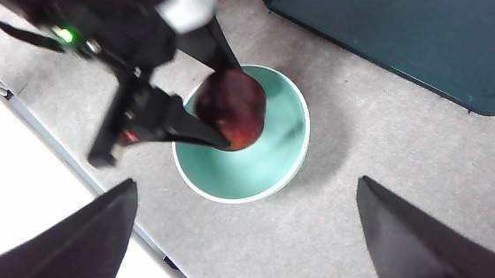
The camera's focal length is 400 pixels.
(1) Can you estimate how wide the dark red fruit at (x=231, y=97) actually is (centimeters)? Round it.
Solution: approximately 5 cm
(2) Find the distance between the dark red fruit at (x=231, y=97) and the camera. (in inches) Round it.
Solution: approximately 11 in
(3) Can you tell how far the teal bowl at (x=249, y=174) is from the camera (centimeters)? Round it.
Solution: approximately 36 cm
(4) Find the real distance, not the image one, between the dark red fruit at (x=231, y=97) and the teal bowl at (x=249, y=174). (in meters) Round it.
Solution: approximately 0.11 m
